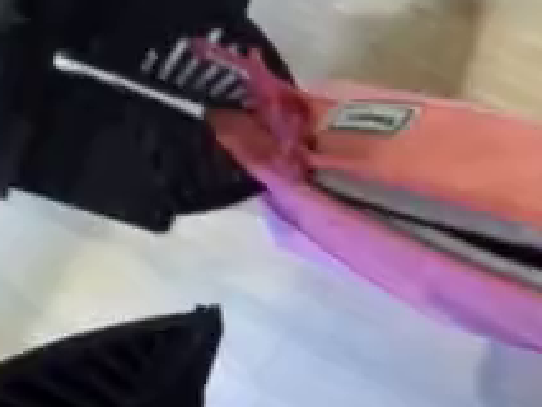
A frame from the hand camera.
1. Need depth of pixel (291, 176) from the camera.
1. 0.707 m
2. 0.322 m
2
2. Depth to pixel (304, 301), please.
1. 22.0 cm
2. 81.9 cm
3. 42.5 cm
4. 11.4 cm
3
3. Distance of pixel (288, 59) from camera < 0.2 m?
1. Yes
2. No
2
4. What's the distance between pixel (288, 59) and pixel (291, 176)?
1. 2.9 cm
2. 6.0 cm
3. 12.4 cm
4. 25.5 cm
3
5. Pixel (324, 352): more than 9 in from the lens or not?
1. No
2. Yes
2
